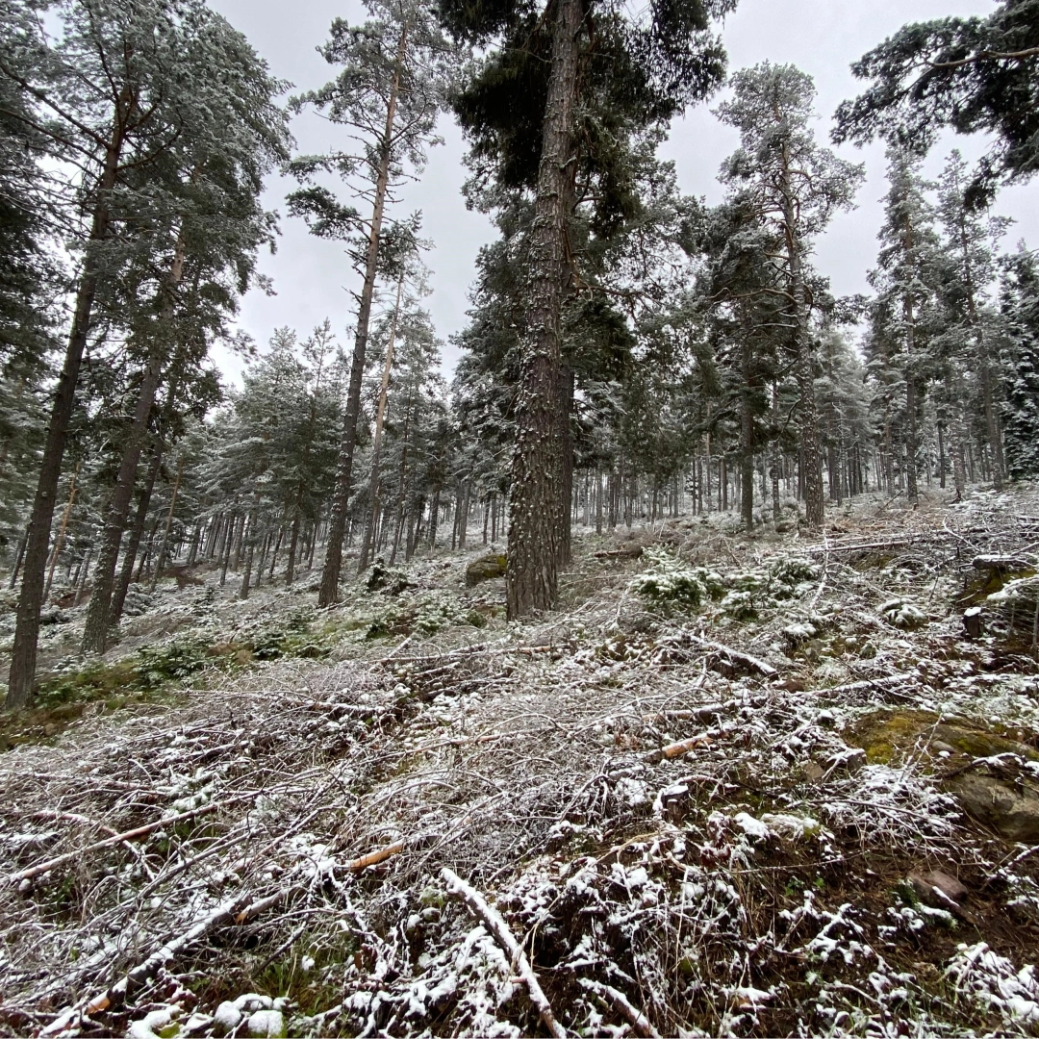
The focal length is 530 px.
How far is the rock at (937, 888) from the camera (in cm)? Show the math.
Edge pixels: (908, 880), (966, 889)
True size: about 23.1 cm
Apparent size = sqrt((966 - 908)^2 + (889 - 880)^2) = 59 px
Distance = focal length * true size / apparent size = 530 * 23.1 / 59 = 207.5 cm
